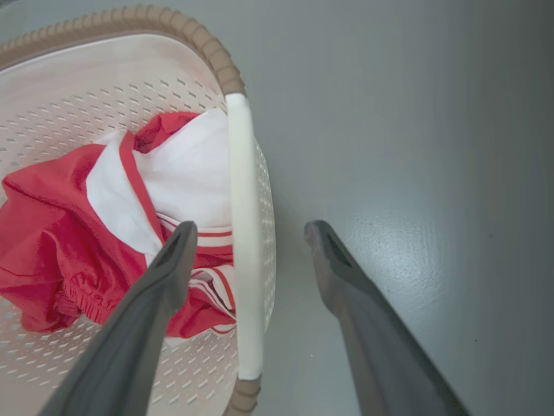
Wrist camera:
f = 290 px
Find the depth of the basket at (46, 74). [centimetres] 17.2 centimetres
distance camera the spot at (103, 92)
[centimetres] 19.9 centimetres
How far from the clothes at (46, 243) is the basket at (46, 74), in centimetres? 12.9 centimetres
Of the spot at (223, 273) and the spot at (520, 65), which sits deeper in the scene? the spot at (520, 65)
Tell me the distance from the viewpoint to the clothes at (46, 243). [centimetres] 20.7 centimetres
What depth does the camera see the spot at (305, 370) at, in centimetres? 26.1 centimetres
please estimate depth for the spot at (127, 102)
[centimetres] 20.9 centimetres
